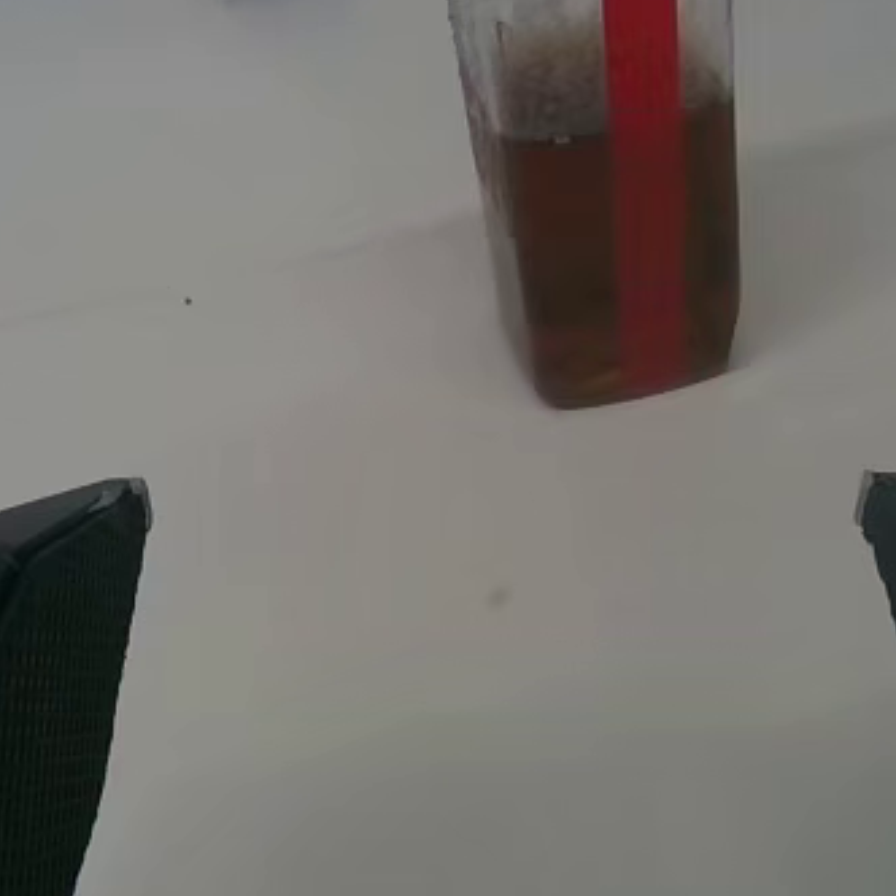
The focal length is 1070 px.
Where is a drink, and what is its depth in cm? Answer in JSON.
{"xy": [603, 260], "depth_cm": 19.7}
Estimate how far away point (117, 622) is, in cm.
9.1
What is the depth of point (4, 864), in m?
0.067
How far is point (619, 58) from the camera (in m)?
0.179
